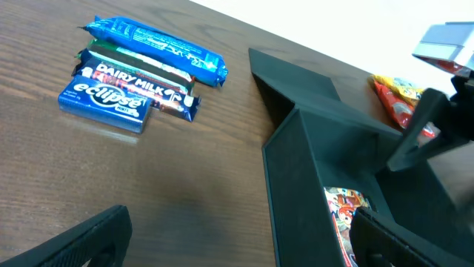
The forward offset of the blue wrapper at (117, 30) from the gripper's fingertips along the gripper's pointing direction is 24.4 cm.
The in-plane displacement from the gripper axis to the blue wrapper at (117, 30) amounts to 14.7 cm left and 5.7 cm up.
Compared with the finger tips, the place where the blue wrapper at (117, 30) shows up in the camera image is higher.
